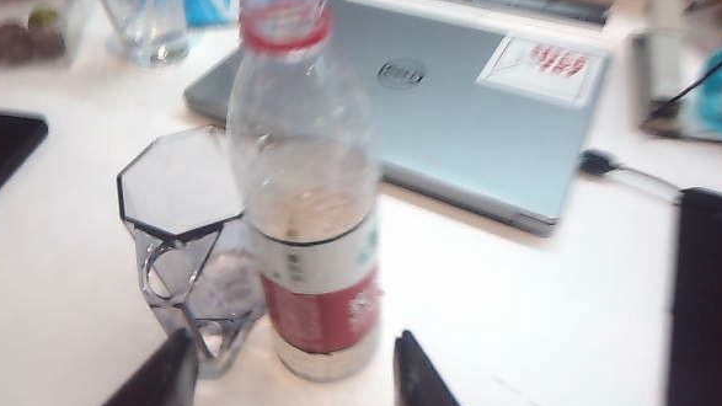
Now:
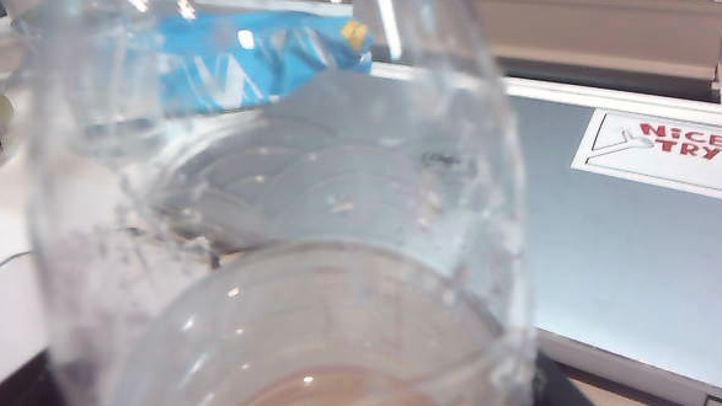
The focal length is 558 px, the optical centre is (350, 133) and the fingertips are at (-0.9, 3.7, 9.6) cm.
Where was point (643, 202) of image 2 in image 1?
[513, 107]
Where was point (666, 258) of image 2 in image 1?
[514, 143]
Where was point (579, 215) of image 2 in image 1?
[470, 116]
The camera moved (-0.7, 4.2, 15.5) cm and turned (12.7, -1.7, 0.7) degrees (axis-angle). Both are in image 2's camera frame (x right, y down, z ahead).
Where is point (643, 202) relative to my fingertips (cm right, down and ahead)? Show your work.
Match in image 1: (513, 107)
Lens distortion: small
Without the rotation = (513, 107) rotated by (-12.7, 1.7, -0.7) degrees = (534, 230)
Parallax in x = 534 - 643 = -109 px
Pixels from centre = 534 - 350 = 184 px
Depth = (focal length * move right - pixels from centre * move ahead) / parallax = (558 * (-0.7) - 184 * 15.5) / (-109) = (-390.6 - 2852) / (-109) = -3242.6 / (-109) = 29.7 cm
Right of the camera = (x - centre x) * depth / focal length = (643 - 350) * 29.7 / 558 = 15.6 cm
Down from the camera = (y - centre y) * depth / focal length = (202 - 133) * 29.7 / 558 = 3.7 cm
Offset = (right, down, depth) - fingertips = (15.6, 3.7, 29.7) - (-0.9, 3.7, 9.6) = (16.5, 0.0, 20.1) cm
If I closed now, would that point be between the fingertips? no
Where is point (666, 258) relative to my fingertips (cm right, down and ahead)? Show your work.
Match in image 1: (514, 143)
Lens distortion: small
Without the rotation = (514, 143) rotated by (-12.7, 1.7, -0.7) degrees = (538, 268)
Parallax in x = 538 - 666 = -128 px
Pixels from centre = 538 - 350 = 188 px
Depth = (focal length * move right - pixels from centre * move ahead) / parallax = (558 * (-0.7) - 188 * 15.5) / (-128) = (-390.6 - 2914) / (-128) = -3304.6 / (-128) = 25.8 cm
Right of the camera = (x - centre x) * depth / focal length = (666 - 350) * 25.8 / 558 = 14.6 cm
Down from the camera = (y - centre y) * depth / focal length = (258 - 133) * 25.8 / 558 = 5.8 cm
Offset = (right, down, depth) - fingertips = (14.6, 5.8, 25.8) - (-0.9, 3.7, 9.6) = (15.5, 2.1, 16.2) cm
If I closed now, would that point be between the fingertips? no
